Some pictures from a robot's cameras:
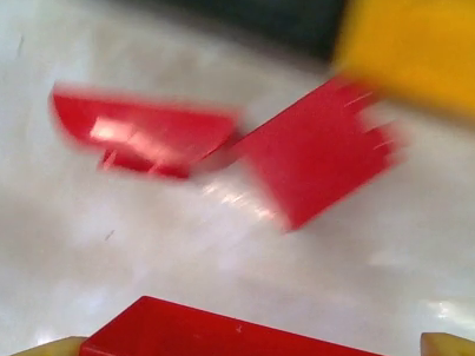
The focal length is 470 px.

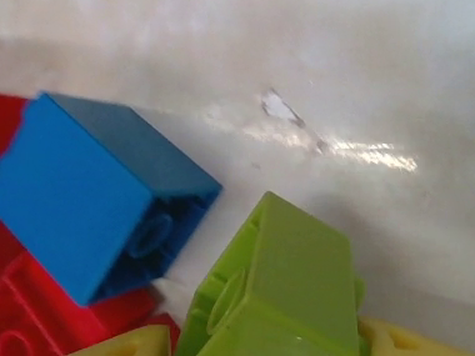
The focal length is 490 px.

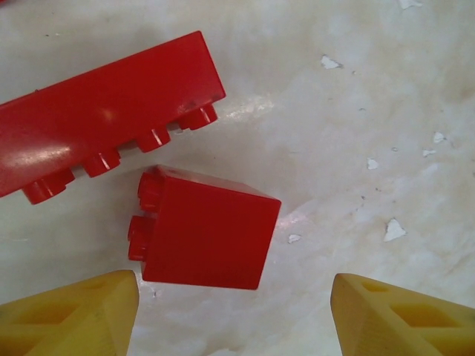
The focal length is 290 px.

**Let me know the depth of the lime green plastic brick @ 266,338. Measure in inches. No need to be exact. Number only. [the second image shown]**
3

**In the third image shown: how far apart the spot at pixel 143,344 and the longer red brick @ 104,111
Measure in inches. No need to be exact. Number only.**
4

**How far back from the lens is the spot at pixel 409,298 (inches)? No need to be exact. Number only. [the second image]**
4

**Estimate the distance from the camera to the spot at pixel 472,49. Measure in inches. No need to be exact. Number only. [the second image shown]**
4

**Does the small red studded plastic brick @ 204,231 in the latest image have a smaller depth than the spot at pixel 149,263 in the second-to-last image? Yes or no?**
yes

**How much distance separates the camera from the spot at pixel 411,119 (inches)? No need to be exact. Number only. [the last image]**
6

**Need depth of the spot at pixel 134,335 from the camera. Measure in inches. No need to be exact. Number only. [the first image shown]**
3

